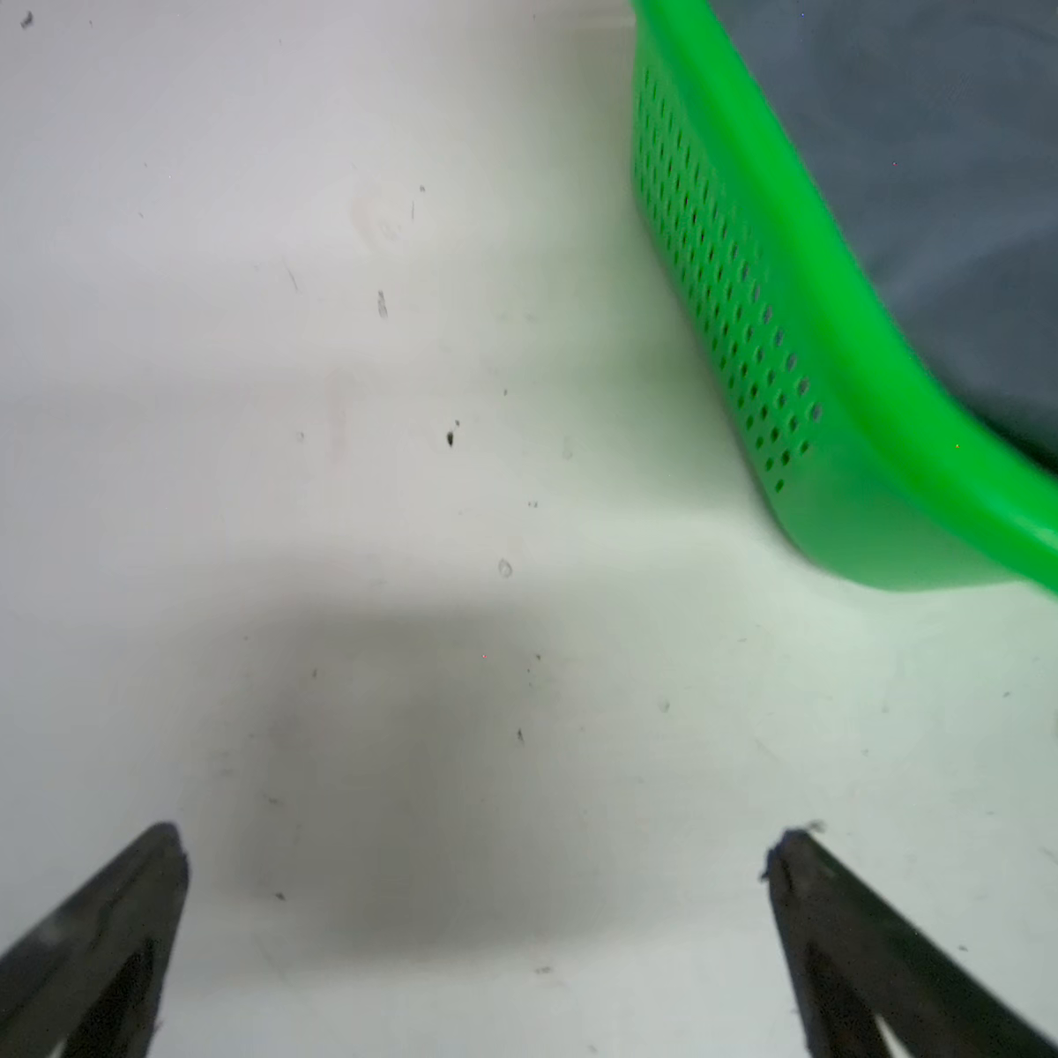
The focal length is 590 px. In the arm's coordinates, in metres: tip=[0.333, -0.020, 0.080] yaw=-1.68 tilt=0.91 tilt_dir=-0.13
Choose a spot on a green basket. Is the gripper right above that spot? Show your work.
Green basket: at (772, 273)
Spot straight below the gripper: (480, 841)
Error right in the image ≈ 0.059 m
Error up in the image ≈ 0.100 m
Image right, in the arm's axes = (cos(yaw), sin(yaw)) = (cos(-1.68), sin(-1.68)) = (-0.109, -0.994)
Image up, in the arm's axes = (-sin(yaw), cos(yaw)) = (0.994, -0.109)
Move = error right × image right + error up × image up = 0.059 × (-0.109, -0.994) + 0.100 × (0.994, -0.109) = (0.093, -0.070) m
New position = tip + move = (0.333, -0.020) + (0.093, -0.070) = (0.426, -0.090) m
Distance to move = √(0.093² + (-0.070)²) = 0.116 m
Lined up (within 0.02 m)? 0.116 ≥ 0.02, so no
